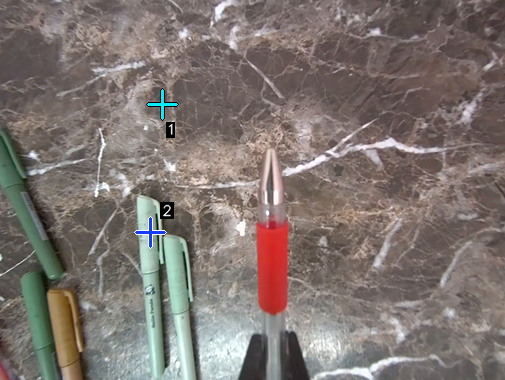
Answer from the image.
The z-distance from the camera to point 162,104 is 8.2 inches.
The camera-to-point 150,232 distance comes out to 7.7 inches.
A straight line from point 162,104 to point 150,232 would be 4.0 inches long.
